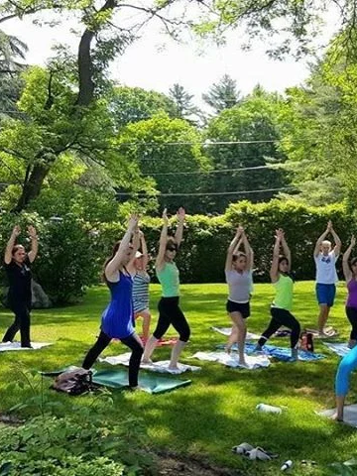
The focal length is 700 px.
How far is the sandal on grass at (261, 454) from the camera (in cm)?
608.6
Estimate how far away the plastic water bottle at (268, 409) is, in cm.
739.1
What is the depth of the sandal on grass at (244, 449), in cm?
620.3
